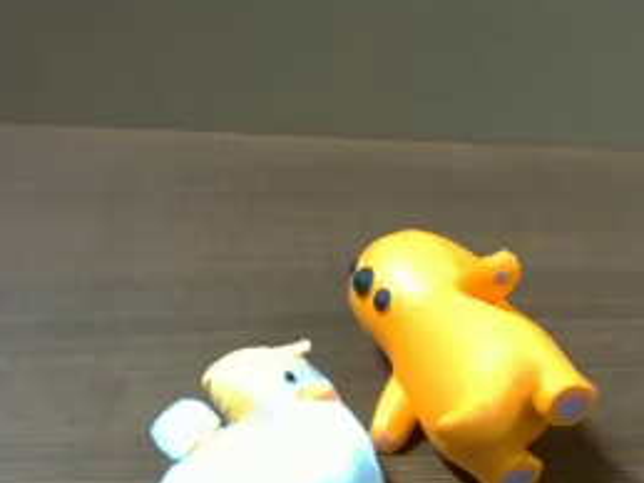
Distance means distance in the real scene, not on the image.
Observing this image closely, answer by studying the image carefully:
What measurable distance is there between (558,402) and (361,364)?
123mm

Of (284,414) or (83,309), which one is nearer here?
(284,414)

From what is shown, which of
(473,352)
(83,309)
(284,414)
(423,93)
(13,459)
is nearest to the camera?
(284,414)

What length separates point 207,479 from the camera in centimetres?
23.7

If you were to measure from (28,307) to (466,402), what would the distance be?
241mm

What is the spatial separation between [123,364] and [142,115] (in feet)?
0.89

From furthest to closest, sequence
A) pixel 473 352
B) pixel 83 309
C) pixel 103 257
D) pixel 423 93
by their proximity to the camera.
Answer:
pixel 423 93, pixel 103 257, pixel 83 309, pixel 473 352

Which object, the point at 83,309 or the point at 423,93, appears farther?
the point at 423,93

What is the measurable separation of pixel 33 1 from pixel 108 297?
0.794ft

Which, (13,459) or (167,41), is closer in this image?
(13,459)

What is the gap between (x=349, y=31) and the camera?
0.58 meters

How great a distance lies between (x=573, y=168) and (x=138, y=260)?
1.027ft

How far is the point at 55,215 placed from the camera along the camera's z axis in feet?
1.69

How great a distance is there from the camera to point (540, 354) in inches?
11.83

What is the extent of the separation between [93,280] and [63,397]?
0.09 metres

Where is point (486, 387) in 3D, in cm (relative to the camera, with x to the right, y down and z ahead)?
(6.2, 5.5, 29.6)

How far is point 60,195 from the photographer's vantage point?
0.54 metres

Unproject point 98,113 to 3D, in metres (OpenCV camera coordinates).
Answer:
(-0.152, -0.089, 0.622)

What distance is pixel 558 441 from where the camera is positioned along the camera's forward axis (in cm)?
34.3

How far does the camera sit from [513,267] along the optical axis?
35.5 centimetres

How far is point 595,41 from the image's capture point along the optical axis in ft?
1.89

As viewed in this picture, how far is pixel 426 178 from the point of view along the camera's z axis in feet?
1.87

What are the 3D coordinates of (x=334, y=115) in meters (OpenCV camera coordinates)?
(0.012, -0.092, 0.615)
